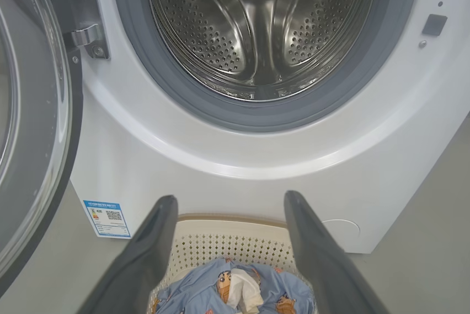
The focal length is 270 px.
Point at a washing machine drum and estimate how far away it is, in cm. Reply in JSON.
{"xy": [263, 35], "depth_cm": 34.3}
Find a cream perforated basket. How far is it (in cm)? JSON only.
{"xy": [212, 238], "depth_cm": 49.0}
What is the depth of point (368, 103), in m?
0.363
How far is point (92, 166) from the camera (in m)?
0.422
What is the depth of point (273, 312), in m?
0.423
